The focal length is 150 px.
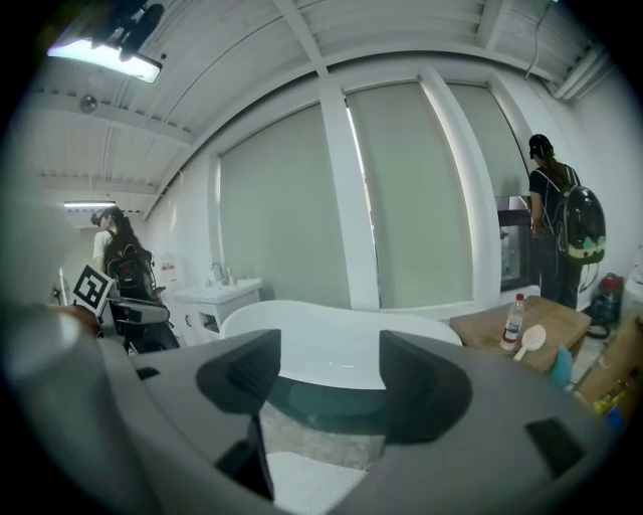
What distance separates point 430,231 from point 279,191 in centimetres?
136.3

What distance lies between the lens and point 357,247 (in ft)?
3.493

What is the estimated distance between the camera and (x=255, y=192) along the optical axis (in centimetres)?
146.1

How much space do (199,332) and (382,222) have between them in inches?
72.52

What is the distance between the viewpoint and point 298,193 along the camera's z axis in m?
1.303

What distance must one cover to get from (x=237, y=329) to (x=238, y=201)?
1410mm

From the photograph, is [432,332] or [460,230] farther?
[460,230]

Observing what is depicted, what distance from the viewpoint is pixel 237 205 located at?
1.563 metres

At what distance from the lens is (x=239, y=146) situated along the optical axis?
59.42 inches

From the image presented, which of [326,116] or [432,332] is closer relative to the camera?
[432,332]

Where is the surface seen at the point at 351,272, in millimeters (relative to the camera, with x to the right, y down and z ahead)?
(175, 109, 1089)

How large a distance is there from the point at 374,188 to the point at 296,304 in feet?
3.634

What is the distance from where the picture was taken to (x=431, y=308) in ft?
3.358

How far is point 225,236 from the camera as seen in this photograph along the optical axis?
1.669 meters

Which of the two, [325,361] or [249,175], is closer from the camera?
[325,361]

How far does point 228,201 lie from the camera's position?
1613mm

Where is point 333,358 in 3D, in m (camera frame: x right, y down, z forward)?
(0.039, 0.674, 0.896)
